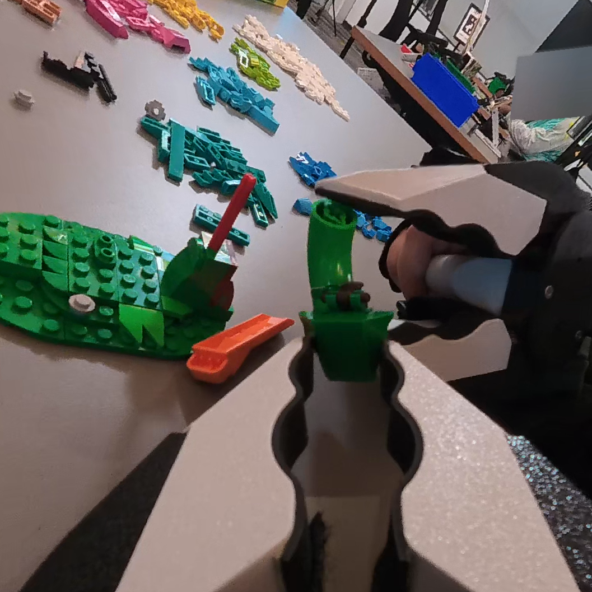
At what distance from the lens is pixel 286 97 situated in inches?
21.26

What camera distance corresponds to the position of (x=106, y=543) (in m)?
0.068

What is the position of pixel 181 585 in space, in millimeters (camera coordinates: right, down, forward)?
(-17, 42, 60)

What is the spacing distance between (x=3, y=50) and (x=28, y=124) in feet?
0.204

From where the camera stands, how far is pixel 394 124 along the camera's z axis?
0.821m

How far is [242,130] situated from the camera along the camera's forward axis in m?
0.402

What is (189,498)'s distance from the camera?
7.6 cm

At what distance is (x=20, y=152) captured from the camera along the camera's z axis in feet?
0.752

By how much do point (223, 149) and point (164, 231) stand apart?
4.49 inches

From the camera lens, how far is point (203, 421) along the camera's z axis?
96 millimetres

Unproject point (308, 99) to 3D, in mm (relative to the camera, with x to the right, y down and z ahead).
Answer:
(21, -220, 594)

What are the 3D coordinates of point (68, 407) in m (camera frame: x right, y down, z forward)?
(-0.072, 0.037, 0.148)

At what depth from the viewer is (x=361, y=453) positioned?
203 mm

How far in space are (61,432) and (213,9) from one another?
57.7 cm

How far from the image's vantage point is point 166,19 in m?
0.479
